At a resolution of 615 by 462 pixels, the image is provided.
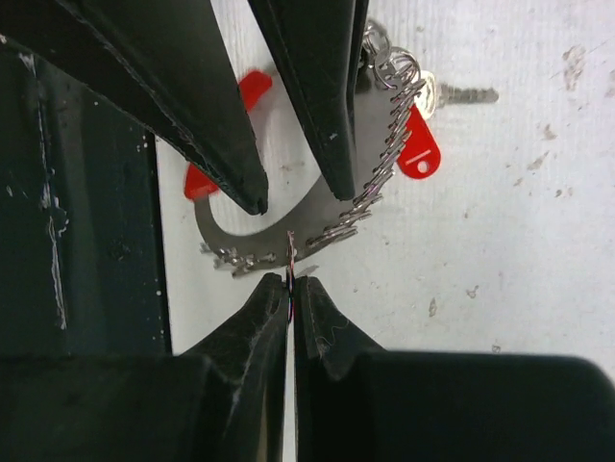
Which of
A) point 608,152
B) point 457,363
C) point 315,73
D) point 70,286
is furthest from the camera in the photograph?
point 70,286

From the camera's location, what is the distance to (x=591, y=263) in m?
0.23

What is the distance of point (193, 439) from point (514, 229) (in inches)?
9.14

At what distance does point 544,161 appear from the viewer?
22.6cm

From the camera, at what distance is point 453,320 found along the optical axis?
243 millimetres

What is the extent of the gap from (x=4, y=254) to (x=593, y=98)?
0.35 m

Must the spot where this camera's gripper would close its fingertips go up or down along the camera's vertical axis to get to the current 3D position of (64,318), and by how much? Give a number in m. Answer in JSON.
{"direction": "down", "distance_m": 0.036}

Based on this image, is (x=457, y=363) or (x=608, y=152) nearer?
(x=457, y=363)

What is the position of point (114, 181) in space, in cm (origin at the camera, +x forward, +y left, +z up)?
(23.8, 11.2, 2.9)

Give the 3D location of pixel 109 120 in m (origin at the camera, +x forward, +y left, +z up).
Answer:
(0.232, 0.112, 0.062)

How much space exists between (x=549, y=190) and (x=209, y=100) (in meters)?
0.21

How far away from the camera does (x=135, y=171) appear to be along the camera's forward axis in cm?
23.7

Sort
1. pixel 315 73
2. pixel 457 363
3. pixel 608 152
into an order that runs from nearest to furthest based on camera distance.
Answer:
pixel 457 363
pixel 315 73
pixel 608 152

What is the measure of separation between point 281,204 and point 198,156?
0.457 ft

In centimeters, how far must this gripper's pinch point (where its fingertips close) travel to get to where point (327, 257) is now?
9.3

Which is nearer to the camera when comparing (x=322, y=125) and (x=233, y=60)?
(x=322, y=125)

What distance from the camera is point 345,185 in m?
0.11

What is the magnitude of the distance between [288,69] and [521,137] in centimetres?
19.0

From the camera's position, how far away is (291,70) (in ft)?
0.25

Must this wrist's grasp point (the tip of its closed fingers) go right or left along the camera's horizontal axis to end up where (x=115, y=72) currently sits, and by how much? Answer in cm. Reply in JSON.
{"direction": "left", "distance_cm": 2.9}

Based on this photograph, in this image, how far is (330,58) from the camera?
76 millimetres

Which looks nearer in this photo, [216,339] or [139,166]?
[216,339]

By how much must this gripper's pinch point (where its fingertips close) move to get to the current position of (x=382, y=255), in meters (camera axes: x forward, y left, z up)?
(0.089, -0.049, 0.004)

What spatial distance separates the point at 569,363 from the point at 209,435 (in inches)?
1.44

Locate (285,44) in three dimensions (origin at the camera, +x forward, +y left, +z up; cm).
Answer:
(7.2, 0.4, 3.2)

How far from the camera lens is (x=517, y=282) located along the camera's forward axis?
23.7cm

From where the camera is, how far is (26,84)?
22.9cm
